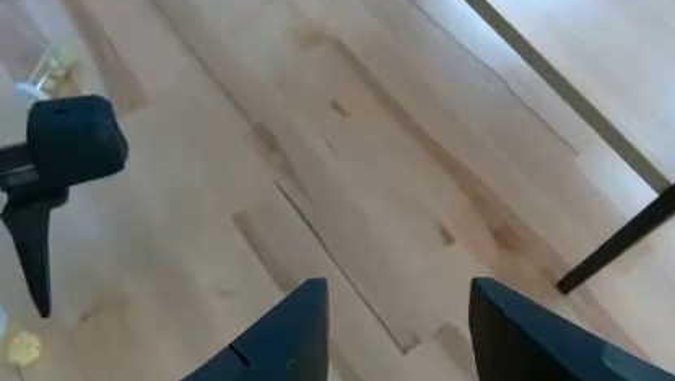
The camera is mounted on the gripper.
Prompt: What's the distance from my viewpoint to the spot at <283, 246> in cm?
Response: 38.9

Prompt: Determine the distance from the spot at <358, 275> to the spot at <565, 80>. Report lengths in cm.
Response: 18.8

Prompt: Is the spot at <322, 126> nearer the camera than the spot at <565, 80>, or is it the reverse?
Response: spot at <565, 80>

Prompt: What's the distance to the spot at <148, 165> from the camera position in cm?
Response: 41.8

